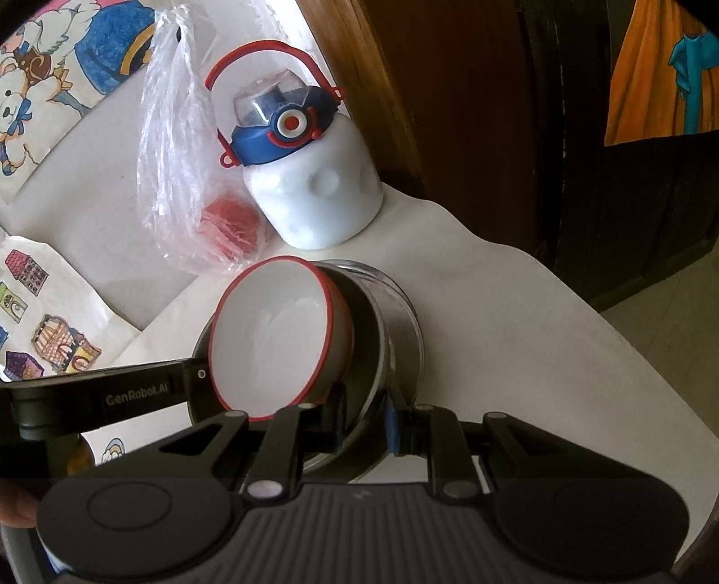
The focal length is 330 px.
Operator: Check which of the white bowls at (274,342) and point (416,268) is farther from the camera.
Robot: Point (416,268), it's more distant.
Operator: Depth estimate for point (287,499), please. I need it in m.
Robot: Maybe 0.052 m.
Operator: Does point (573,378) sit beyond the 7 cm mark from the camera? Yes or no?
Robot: Yes
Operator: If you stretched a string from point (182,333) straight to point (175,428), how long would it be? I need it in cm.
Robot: roughly 10.8 cm
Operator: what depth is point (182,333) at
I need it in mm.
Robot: Roughly 318 mm from the viewpoint.
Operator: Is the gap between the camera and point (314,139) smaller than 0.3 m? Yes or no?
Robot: Yes
